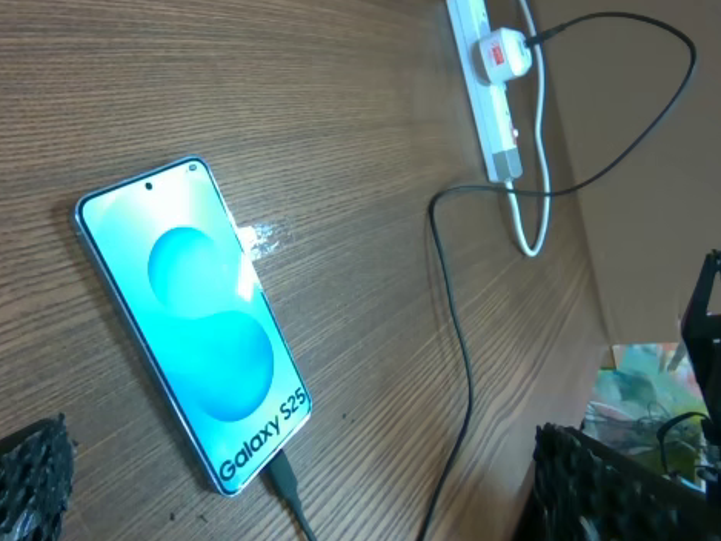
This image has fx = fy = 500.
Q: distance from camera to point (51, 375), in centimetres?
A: 17.0 cm
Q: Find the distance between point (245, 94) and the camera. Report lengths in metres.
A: 0.270 m
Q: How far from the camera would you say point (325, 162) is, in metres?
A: 0.320 m
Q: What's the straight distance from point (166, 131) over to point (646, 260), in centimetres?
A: 83.9 cm
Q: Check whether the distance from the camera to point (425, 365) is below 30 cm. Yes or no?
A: no
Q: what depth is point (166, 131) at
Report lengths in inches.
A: 8.9 in
